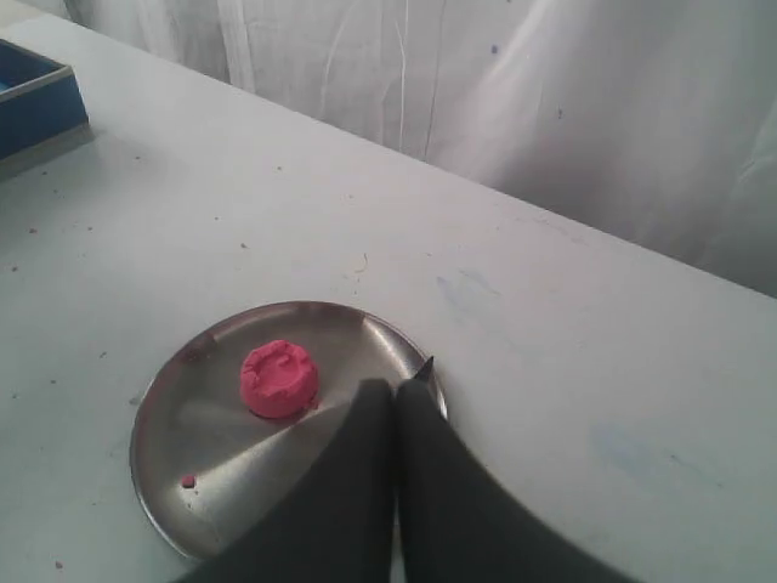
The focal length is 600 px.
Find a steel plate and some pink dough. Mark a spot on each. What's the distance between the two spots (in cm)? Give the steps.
Steel plate: pixel (196, 428), depth: about 50.1 cm
Pink dough: pixel (279, 373), depth: about 52.5 cm
Gap across the image: about 7.7 cm
Depth gap = 52.5 - 50.1 = 2.4 cm
Straight-line distance = sqrt(gap across the image^2 + depth gap^2) = sqrt(7.7^2 + 2.4^2) = 8.1 cm
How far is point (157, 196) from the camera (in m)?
0.75
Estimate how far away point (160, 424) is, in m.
0.50
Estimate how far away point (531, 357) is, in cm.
58.4
